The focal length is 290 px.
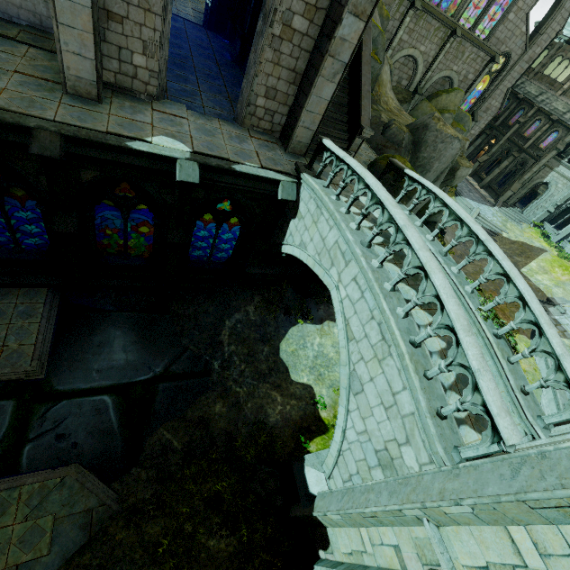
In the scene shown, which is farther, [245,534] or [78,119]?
[245,534]

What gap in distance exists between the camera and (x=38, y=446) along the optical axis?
319 inches

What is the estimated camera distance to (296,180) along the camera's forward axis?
973cm

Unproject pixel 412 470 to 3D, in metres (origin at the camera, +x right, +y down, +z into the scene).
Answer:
(2.53, 3.67, 5.71)

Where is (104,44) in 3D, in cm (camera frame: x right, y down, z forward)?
(-492, -657, 786)

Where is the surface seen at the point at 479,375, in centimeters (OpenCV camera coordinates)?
(319, 147, 474)

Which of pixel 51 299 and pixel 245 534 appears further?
pixel 51 299

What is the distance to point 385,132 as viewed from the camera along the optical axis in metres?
14.5

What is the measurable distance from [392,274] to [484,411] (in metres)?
3.70

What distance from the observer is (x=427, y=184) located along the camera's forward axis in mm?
9127

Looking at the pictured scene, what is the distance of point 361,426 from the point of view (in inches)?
276

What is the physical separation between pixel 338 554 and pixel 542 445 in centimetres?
556

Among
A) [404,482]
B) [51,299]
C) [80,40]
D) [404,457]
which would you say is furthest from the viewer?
[51,299]

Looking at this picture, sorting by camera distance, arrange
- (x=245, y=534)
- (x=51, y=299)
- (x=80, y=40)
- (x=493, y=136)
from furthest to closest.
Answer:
(x=493, y=136), (x=51, y=299), (x=245, y=534), (x=80, y=40)

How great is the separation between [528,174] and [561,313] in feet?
60.3

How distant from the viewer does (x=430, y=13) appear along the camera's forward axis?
2222 centimetres

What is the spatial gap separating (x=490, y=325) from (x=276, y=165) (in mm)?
7915

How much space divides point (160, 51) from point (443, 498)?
40.2ft

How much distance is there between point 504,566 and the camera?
4056 millimetres

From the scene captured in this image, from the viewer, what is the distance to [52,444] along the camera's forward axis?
8.24 m

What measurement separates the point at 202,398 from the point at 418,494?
7.77 metres

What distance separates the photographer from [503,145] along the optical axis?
3506cm

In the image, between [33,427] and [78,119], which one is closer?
[78,119]
